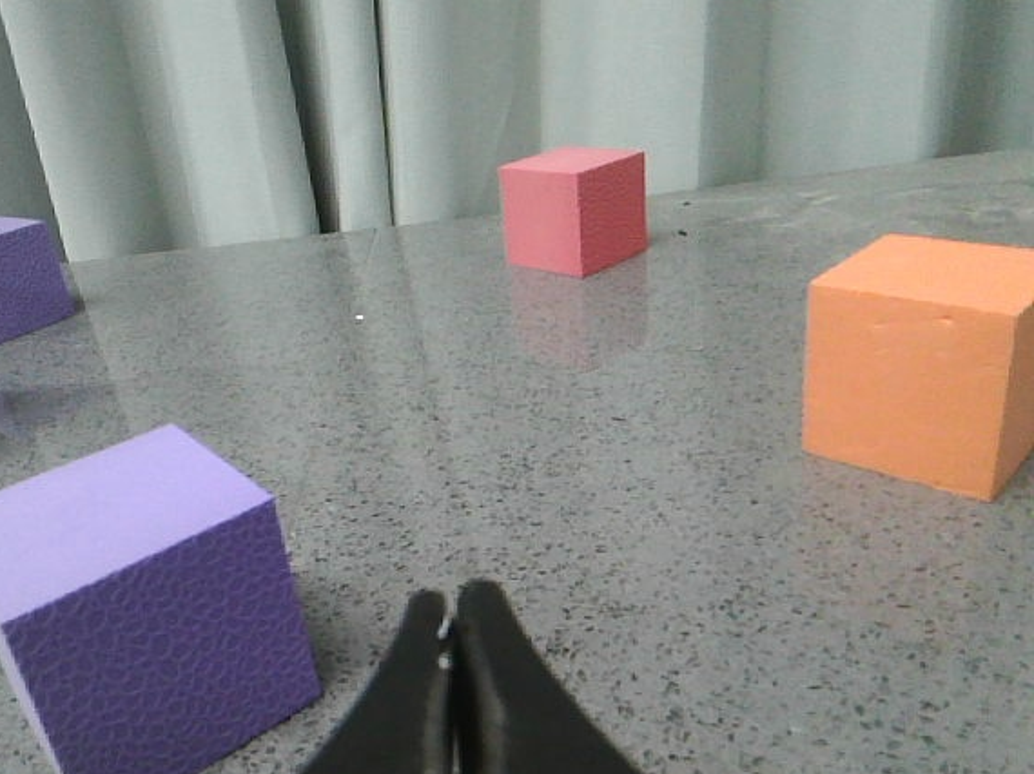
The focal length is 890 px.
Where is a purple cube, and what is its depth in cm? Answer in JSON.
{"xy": [129, 575], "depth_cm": 18.9}
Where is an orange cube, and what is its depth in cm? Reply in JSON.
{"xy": [918, 350], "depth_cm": 27.0}
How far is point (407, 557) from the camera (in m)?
0.284
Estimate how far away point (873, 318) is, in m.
0.276
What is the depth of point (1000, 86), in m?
0.675
